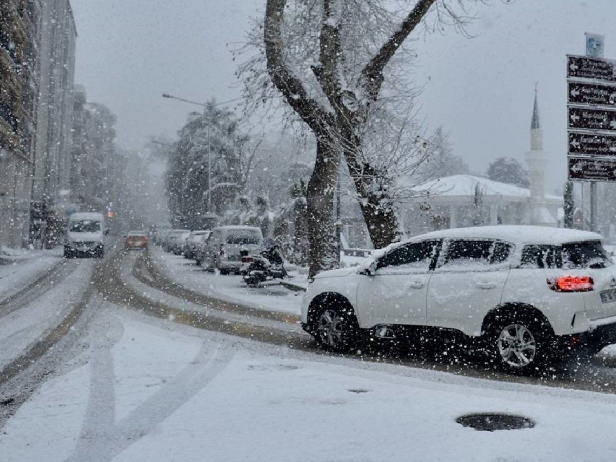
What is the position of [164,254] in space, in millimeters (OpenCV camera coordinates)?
(-10655, 1729, 47496)

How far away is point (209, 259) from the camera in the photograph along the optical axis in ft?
88.8

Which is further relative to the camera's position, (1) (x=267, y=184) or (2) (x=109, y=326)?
(1) (x=267, y=184)

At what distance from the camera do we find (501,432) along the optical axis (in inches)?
184

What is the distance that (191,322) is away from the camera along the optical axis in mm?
11702

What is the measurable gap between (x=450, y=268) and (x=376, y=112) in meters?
10.8

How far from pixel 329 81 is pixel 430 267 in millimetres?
8770

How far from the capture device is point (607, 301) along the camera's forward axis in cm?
678

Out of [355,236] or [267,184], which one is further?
[267,184]

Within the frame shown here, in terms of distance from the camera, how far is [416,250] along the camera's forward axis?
801cm

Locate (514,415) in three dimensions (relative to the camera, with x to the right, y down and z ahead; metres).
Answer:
(1.73, 1.55, 5.18)

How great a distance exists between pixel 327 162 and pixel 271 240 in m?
8.91

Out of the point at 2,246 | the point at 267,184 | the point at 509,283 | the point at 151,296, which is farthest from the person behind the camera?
the point at 267,184

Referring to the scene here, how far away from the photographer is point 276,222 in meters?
29.4

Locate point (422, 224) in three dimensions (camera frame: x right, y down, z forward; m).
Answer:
(10.51, -0.60, 56.79)

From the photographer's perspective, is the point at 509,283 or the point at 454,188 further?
the point at 454,188

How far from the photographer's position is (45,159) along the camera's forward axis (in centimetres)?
5810

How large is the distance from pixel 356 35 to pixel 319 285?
1132 cm

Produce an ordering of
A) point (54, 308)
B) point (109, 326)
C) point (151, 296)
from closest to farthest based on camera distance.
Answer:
point (109, 326), point (54, 308), point (151, 296)

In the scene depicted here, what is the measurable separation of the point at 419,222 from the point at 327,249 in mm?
41348

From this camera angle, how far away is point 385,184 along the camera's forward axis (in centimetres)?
1418

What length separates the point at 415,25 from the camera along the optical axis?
582 inches

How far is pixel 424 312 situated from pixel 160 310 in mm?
7422
